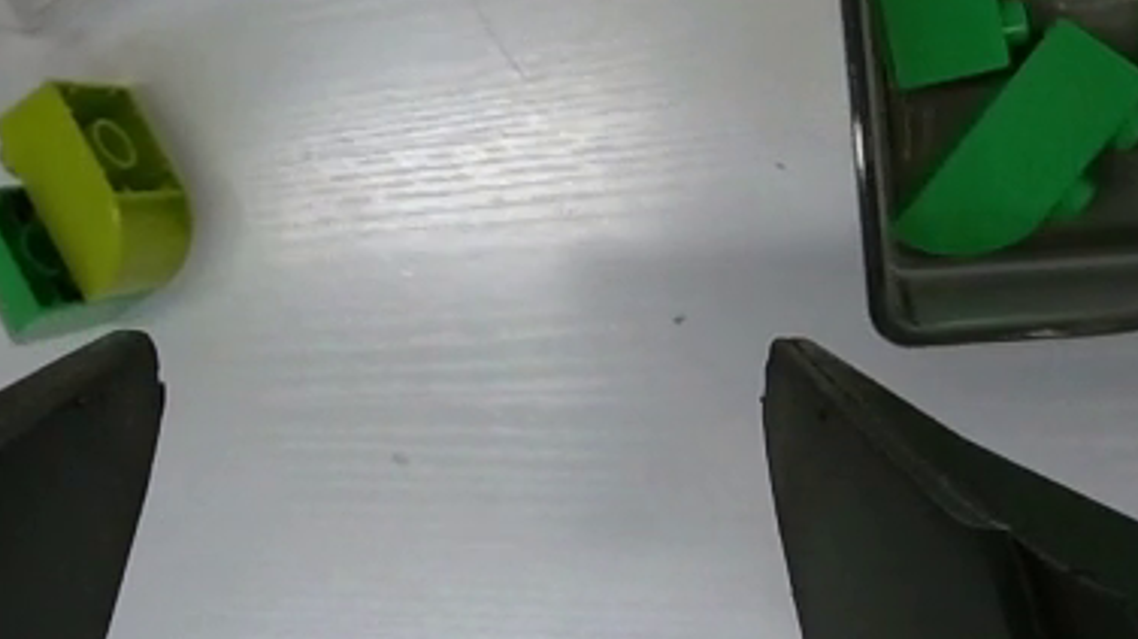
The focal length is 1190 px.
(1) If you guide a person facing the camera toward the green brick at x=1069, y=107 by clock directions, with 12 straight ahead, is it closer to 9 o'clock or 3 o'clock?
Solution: 9 o'clock
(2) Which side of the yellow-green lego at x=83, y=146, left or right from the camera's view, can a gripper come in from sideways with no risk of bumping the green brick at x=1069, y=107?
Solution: left
